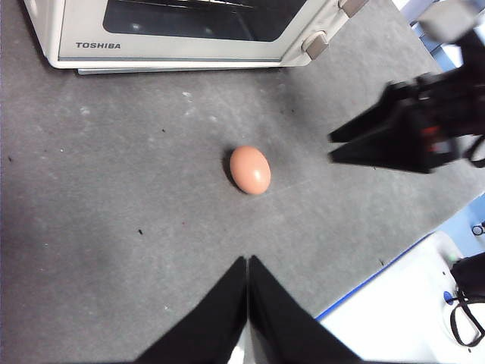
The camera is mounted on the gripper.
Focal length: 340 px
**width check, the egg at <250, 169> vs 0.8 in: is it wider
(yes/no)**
Yes

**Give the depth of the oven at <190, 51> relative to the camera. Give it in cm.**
38.8 cm

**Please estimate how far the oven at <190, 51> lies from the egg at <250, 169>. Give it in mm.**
150 mm

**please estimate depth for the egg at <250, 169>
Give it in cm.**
37.8 cm

